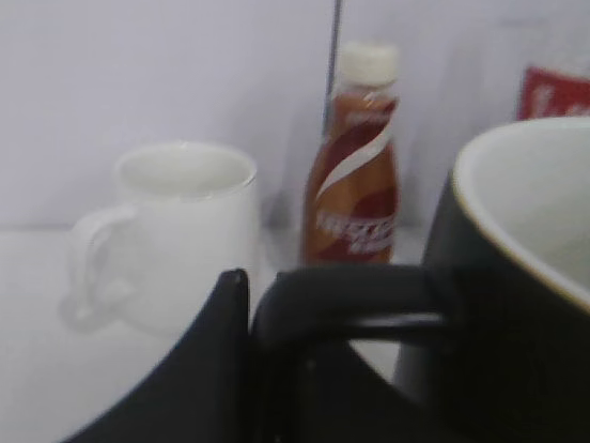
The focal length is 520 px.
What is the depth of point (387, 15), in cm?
37.6
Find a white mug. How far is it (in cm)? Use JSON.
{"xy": [185, 223], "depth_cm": 27.1}
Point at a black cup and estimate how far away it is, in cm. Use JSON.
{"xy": [488, 320], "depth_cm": 7.6}
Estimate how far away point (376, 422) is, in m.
0.065
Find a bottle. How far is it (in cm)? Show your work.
Pixel: (351, 194)
Edges: (318, 152), (395, 159)
Apparent span = √((395 - 318)² + (159 - 152)²) = 77 px
Real span ≈ 4.4 cm
Distance from the camera = focal length × real span / apparent span = 520 × 4.4 / 77 = 29.7 cm
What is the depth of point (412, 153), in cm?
41.5
